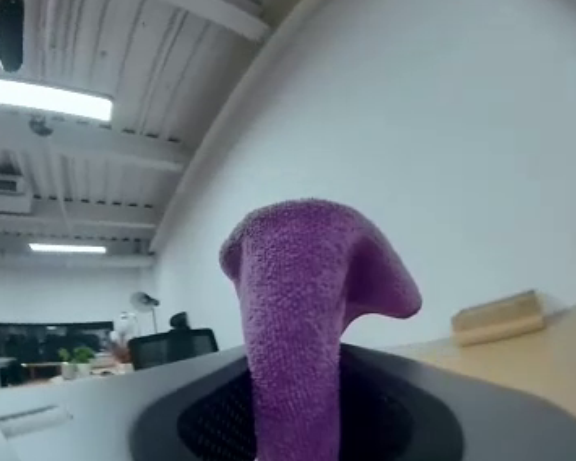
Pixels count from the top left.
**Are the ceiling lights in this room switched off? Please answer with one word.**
No

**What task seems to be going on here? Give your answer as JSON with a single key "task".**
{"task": "picking up or moving a cloth"}

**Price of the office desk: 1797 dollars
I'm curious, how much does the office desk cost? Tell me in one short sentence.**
The office desk costs 1797 dollars.

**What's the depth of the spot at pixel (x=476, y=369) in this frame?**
37.0 centimetres.

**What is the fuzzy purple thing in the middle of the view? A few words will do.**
A purple cloth

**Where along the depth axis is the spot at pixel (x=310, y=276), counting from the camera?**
7.3 centimetres.

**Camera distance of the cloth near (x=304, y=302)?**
7.1 centimetres.

